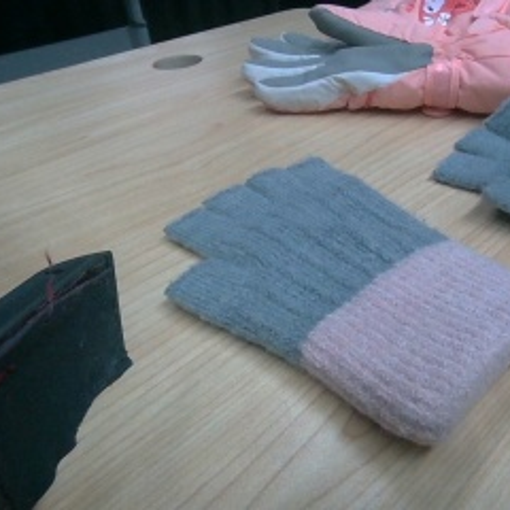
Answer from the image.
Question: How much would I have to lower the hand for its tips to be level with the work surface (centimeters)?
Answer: 5.1

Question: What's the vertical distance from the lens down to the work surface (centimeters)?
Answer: 12.8

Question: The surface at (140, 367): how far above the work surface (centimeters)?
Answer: 0.0

